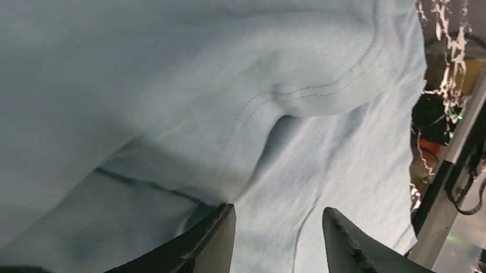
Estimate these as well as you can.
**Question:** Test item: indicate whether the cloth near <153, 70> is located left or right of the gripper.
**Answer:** Left

